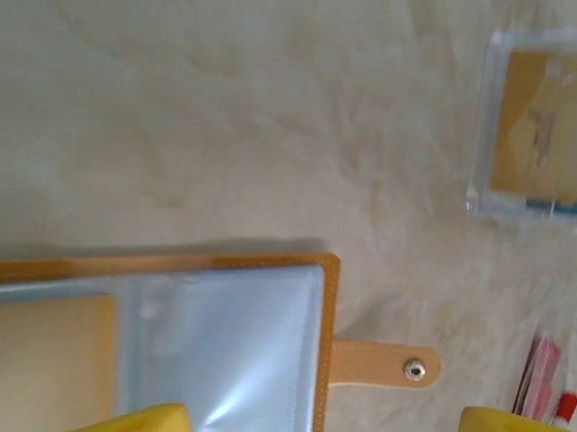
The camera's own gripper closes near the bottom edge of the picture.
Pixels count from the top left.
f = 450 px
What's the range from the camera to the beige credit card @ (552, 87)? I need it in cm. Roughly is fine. 26 centimeters
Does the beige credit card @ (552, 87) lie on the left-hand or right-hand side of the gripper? right
